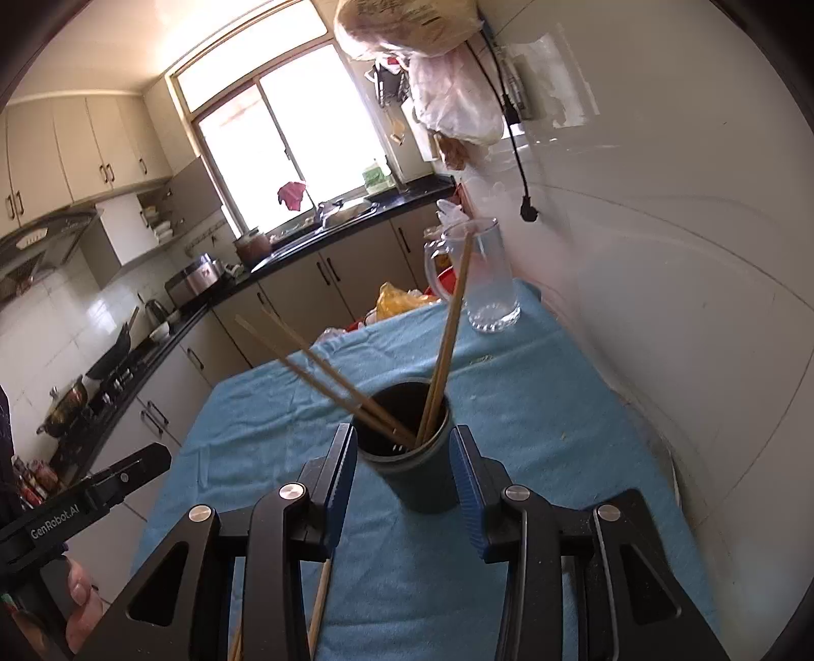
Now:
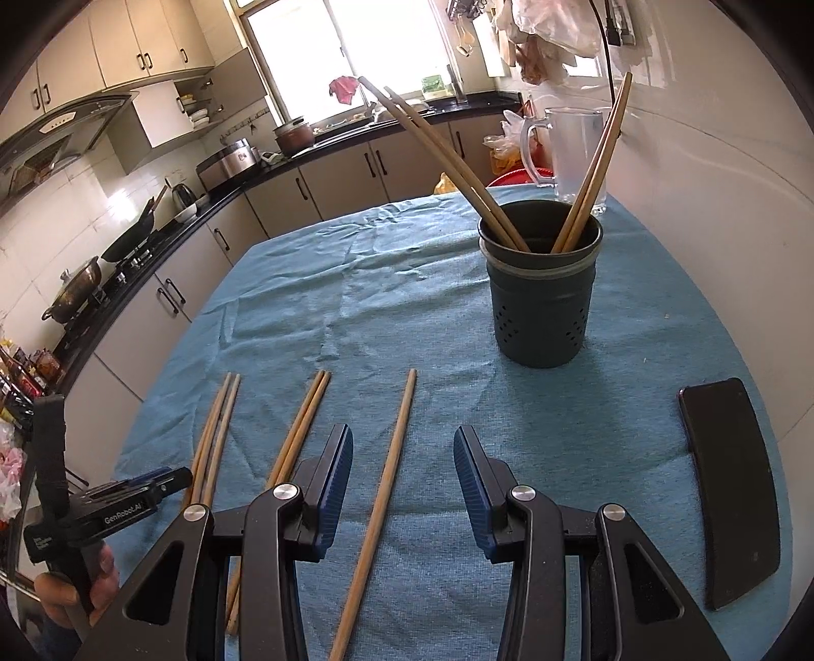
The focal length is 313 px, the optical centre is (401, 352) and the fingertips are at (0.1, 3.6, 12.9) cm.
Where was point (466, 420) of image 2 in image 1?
[372, 559]
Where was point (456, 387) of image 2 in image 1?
[365, 533]
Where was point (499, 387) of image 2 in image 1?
[398, 532]
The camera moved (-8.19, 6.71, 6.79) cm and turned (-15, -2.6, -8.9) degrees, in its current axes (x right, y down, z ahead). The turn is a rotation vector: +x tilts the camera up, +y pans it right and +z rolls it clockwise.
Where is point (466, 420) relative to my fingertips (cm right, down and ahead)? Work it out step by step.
Same point in image 1: (372, 559)
Lens distortion: too large to triangulate
Estimated depth ≈ 20.8 cm
Right of the camera ≈ 4.5 cm
Down from the camera ≈ 4.7 cm
From the fingertips = (right, down, depth) - fingertips = (4.5, 4.7, 20.8) - (0.1, 3.6, 12.9) = (4.4, 1.1, 7.9) cm
Would the fingertips close on that exact spot? no
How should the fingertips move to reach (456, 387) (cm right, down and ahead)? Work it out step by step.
Same point in image 1: (365, 533)
Lens distortion: too large to triangulate
Estimated depth ≈ 22.8 cm
Right of the camera = (x - centre x) · depth / focal length = (456 - 401) · 22.8 / 313 = 4.0 cm
Down from the camera = (y - centre y) · depth / focal length = (387 - 352) · 22.8 / 313 = 2.5 cm
From the fingertips = (right, down, depth) - fingertips = (4.0, 2.5, 22.8) - (0.1, 3.6, 12.9) = (3.9, -1.1, 9.9) cm
Would the fingertips close on that exact spot? no
